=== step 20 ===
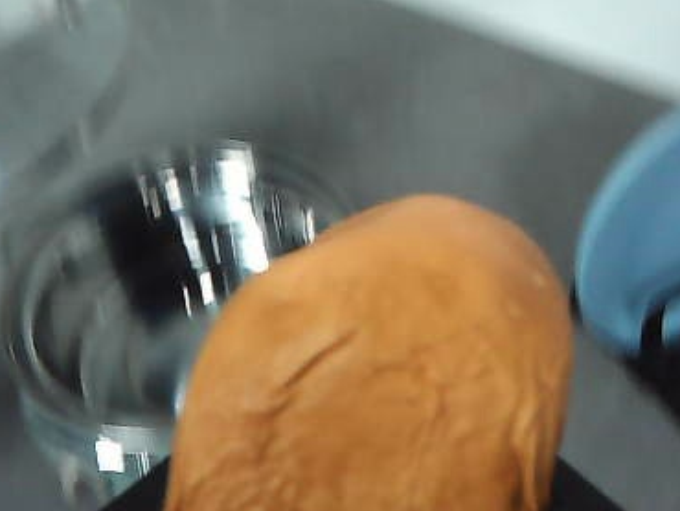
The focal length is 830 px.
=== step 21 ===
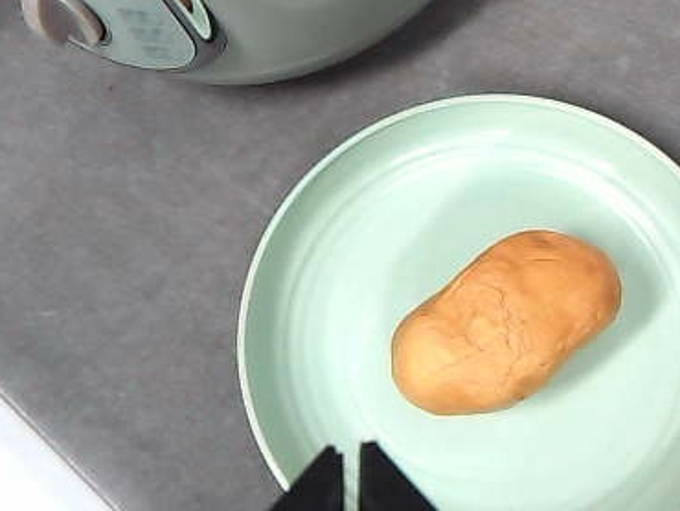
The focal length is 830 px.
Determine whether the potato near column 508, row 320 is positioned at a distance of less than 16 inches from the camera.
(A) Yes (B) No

(A) Yes

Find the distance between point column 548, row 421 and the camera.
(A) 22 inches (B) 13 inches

(B) 13 inches

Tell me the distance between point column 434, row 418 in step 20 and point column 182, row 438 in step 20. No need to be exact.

1 inch

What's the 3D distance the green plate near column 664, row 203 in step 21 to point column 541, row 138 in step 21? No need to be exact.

2 inches

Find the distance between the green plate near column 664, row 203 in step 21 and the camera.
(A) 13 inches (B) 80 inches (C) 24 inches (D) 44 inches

(A) 13 inches

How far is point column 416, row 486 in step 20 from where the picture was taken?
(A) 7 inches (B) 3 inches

(B) 3 inches

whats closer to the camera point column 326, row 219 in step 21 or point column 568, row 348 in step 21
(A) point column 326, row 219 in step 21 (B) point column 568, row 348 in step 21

(B) point column 568, row 348 in step 21

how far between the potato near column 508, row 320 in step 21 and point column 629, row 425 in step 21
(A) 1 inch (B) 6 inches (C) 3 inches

(C) 3 inches

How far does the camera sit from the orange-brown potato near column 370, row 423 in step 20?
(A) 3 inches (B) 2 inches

(A) 3 inches

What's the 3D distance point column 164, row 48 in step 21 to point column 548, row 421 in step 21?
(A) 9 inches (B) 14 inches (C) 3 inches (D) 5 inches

(A) 9 inches

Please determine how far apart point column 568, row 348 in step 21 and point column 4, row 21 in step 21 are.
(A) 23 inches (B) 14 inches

(B) 14 inches

